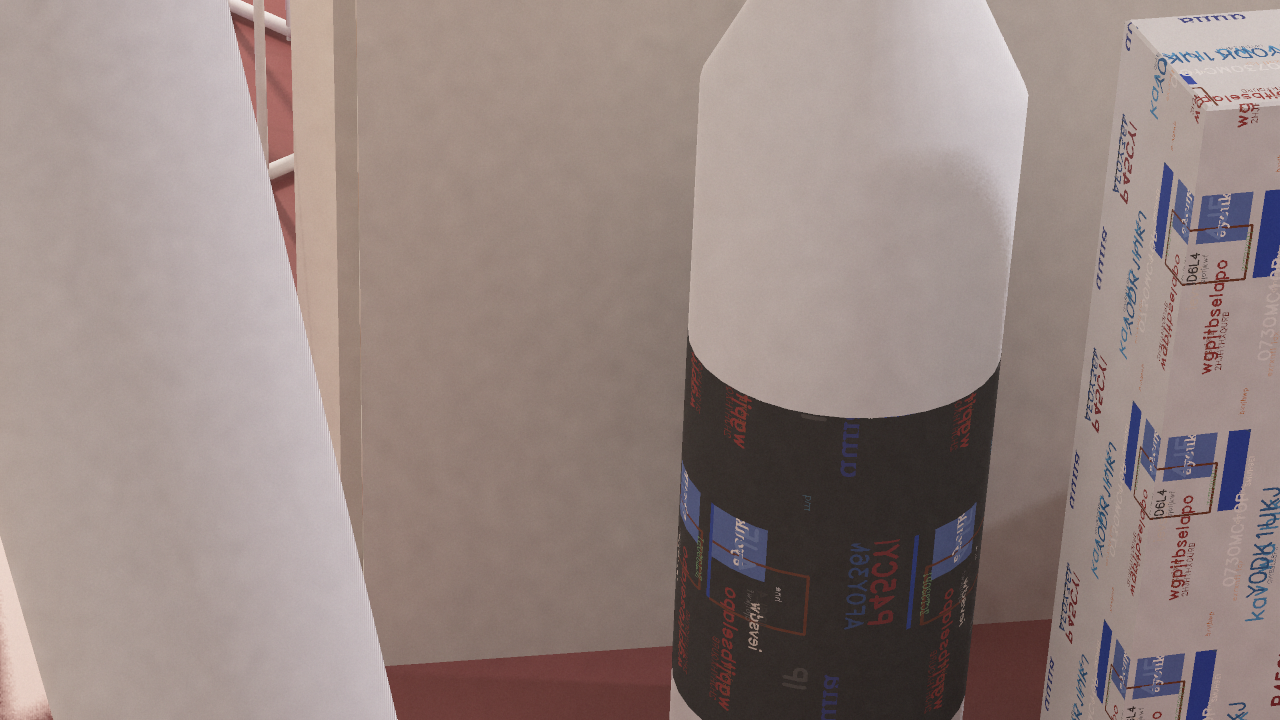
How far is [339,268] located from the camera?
3.038 ft

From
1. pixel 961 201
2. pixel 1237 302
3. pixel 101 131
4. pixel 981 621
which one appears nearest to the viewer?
pixel 101 131

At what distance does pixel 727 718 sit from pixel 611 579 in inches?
4.11

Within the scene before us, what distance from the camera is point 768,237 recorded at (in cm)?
82.0

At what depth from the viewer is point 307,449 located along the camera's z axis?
572mm

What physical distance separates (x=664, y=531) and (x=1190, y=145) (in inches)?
11.67

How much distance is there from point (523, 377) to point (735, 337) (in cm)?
12.5

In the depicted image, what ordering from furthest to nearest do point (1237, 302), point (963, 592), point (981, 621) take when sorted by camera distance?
point (981, 621)
point (963, 592)
point (1237, 302)

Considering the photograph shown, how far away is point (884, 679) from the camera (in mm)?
885

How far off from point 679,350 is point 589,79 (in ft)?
0.32

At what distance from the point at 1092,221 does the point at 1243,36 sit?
0.642 feet

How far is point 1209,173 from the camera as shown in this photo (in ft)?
2.42

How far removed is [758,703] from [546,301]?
13.9 centimetres

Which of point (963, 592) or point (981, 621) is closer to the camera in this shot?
point (963, 592)

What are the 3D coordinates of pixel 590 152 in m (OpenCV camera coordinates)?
(-0.015, -0.061, 0.916)

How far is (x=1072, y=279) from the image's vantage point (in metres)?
0.97

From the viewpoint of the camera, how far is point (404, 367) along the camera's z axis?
0.94 metres

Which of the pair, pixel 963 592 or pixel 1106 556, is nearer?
pixel 1106 556

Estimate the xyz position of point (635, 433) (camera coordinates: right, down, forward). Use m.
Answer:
(-0.001, 0.023, 0.968)

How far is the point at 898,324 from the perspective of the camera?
82.6cm

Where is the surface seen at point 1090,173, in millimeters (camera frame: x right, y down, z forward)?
(137, -57, 949)

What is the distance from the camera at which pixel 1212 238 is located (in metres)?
0.75

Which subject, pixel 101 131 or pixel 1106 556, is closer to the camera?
pixel 101 131
